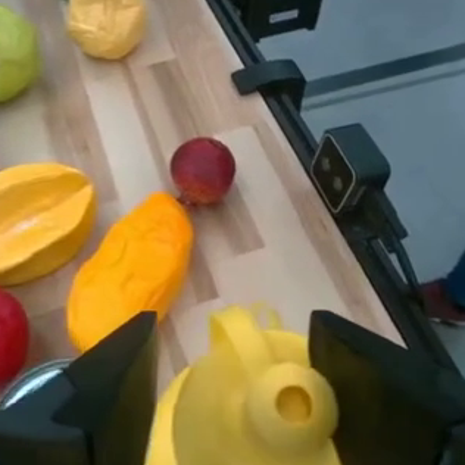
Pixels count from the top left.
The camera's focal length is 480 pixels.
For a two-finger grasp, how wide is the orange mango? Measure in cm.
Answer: I'd put it at 5.6 centimetres.
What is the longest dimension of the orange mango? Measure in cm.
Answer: Estimated 11.0 centimetres.
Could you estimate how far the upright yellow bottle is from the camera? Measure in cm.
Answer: That's 9.4 centimetres.
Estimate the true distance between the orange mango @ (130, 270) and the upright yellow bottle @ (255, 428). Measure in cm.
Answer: Somewhere around 19.3 centimetres.
